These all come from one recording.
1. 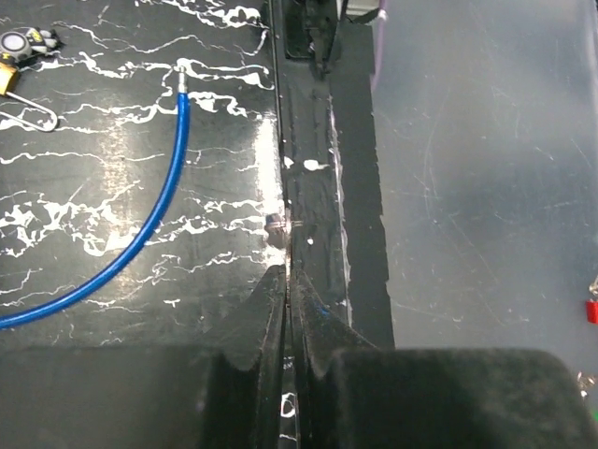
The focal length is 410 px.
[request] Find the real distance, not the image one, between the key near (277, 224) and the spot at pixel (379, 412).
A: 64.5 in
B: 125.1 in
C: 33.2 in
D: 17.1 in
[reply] D
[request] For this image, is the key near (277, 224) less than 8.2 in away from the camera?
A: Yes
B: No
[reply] B
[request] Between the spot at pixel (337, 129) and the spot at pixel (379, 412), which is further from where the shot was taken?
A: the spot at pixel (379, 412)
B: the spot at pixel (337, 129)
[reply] B
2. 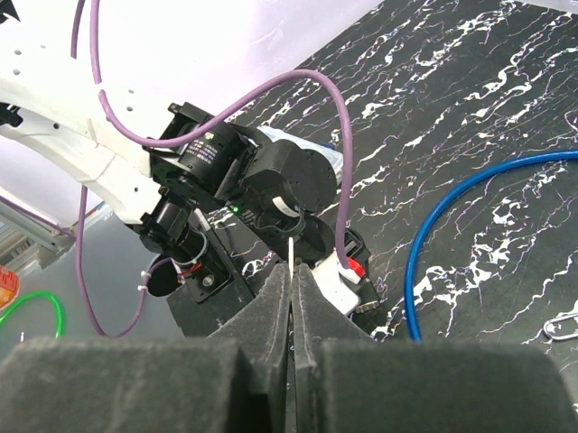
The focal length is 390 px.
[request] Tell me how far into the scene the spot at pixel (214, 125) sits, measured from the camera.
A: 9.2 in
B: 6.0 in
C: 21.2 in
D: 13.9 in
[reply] D
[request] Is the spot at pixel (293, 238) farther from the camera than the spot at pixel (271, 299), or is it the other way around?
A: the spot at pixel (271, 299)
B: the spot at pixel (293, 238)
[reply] B
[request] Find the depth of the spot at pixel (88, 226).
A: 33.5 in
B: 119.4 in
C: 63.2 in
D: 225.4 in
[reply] A
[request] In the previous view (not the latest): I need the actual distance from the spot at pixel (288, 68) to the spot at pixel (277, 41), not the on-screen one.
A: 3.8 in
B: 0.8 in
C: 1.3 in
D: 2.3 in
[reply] C
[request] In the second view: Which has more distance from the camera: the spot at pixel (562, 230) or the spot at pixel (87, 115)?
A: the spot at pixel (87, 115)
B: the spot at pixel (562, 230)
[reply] B
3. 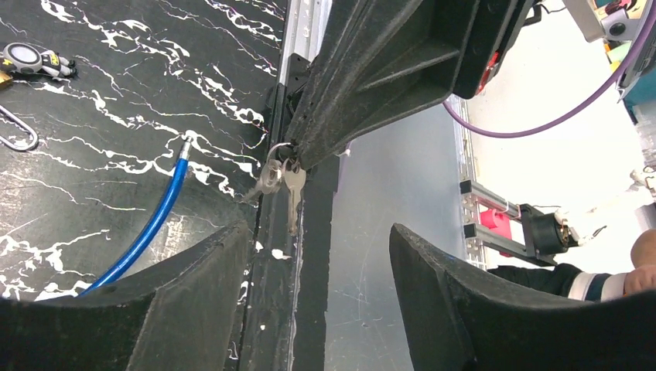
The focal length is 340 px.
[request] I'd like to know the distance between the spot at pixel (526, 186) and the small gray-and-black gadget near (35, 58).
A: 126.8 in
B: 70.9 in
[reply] B
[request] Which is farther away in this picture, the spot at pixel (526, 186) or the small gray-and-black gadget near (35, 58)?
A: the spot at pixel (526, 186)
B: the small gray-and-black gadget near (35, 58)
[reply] A
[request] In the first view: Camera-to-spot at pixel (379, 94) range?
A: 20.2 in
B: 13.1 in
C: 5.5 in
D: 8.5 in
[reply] A
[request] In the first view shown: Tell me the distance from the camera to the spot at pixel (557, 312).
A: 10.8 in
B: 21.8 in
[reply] B
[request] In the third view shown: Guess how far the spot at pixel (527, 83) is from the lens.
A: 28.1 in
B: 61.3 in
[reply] B
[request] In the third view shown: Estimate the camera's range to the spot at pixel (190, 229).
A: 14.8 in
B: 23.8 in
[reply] A
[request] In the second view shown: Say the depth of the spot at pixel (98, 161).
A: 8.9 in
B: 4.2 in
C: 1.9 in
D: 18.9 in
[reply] D
